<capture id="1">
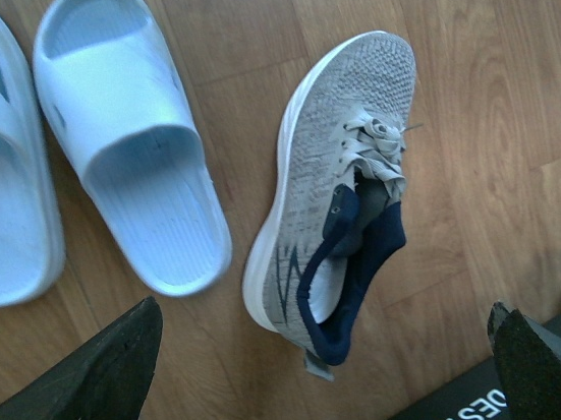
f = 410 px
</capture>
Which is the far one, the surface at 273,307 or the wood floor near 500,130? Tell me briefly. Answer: That would be the wood floor near 500,130.
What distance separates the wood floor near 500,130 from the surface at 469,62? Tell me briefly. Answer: About 7.7 cm.
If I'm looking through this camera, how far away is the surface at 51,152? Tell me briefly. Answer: Around 30.5 cm.
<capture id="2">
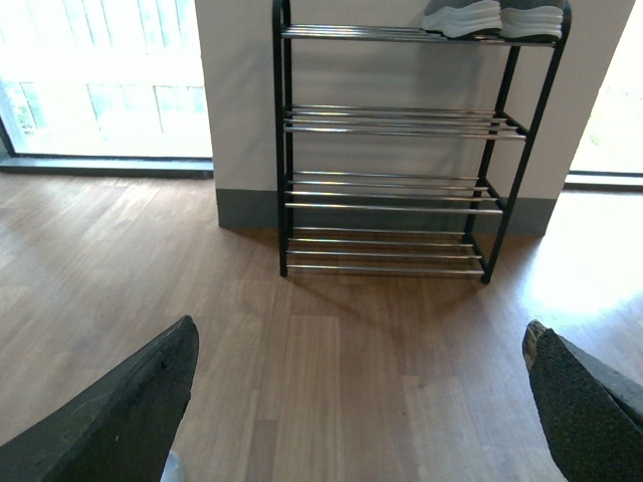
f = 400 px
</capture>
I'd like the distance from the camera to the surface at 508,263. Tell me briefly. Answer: About 99.7 cm from the camera.
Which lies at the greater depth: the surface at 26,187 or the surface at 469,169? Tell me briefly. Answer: Looks like the surface at 26,187.
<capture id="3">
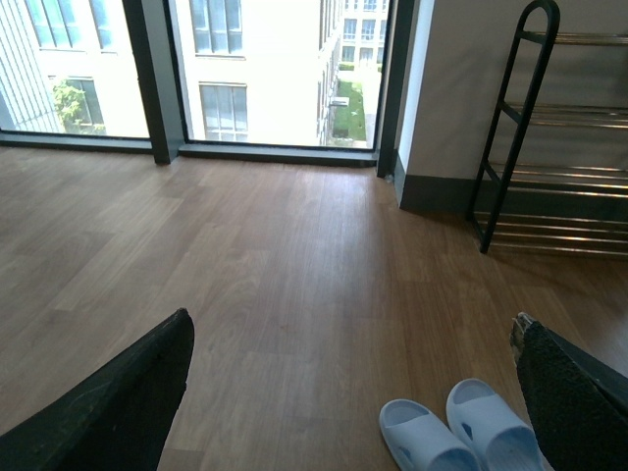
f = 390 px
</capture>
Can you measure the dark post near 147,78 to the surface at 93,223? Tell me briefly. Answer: Best guess: 63.4 cm.
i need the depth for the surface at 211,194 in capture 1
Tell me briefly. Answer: It's about 31.4 cm away.
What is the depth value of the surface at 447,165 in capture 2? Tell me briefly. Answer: Roughly 106.7 cm from the viewpoint.
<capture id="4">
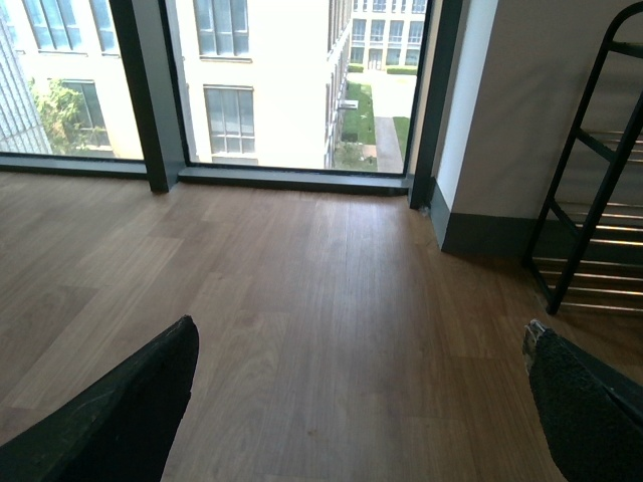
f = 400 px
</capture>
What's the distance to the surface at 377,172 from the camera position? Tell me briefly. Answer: 149.6 cm.
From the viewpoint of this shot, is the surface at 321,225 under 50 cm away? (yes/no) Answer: No
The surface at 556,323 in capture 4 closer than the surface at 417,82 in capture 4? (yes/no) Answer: Yes
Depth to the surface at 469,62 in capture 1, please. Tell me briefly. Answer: The depth is 40.1 cm.
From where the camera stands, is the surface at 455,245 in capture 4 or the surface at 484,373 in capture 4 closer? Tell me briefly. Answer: The nearer one is the surface at 484,373 in capture 4.
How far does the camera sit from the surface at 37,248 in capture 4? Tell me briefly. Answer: That's 102.7 cm.
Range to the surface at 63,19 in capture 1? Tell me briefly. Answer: Close to 28.4 cm.
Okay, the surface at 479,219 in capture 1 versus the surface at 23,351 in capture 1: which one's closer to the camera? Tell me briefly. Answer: Looks like the surface at 23,351 in capture 1.
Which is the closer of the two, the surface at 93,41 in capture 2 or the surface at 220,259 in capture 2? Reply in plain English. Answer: The surface at 220,259 in capture 2, by the look of it.
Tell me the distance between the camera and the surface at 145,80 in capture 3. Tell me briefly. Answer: It's roughly 146.3 cm from the lens.
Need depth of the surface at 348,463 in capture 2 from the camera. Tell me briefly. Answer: Looks like 58.0 cm.
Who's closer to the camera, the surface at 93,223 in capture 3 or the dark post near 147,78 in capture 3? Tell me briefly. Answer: The surface at 93,223 in capture 3 is nearer.
